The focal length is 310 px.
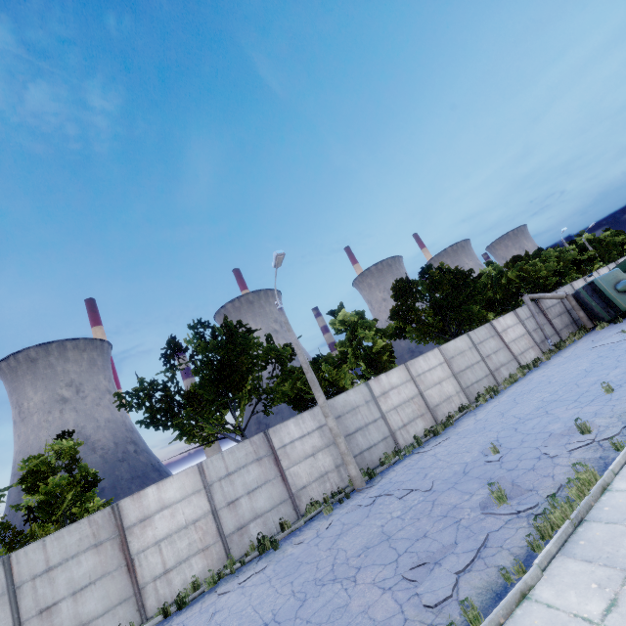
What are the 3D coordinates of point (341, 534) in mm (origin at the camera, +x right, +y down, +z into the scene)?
(886, 6802, 9609)

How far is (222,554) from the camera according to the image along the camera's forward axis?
11.5 metres

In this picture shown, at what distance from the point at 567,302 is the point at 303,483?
26277mm

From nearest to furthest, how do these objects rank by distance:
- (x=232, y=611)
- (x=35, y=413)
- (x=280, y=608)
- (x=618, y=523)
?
(x=618, y=523), (x=280, y=608), (x=232, y=611), (x=35, y=413)

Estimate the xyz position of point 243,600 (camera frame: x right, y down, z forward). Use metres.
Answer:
(-1.90, 7.82, 8.52)

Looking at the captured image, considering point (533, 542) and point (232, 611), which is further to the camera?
point (232, 611)

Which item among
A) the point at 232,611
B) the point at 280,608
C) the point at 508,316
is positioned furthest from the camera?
the point at 508,316

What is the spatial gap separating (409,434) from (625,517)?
1123 centimetres

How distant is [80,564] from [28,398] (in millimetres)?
85430

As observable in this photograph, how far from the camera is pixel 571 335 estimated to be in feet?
77.6

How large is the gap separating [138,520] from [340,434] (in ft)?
26.2

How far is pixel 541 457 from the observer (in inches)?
334

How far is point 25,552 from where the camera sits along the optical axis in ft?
31.9

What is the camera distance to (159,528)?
36.6ft

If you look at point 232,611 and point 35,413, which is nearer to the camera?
point 232,611

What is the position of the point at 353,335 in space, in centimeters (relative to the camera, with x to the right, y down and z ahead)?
(258, 146, 1992)

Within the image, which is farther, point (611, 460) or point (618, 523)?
point (611, 460)

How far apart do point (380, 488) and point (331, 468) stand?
275 centimetres

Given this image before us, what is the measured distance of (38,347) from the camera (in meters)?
74.5

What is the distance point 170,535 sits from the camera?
440 inches

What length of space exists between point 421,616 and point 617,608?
9.01 ft

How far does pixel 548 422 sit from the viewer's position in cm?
1060

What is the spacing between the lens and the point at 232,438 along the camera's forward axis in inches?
667
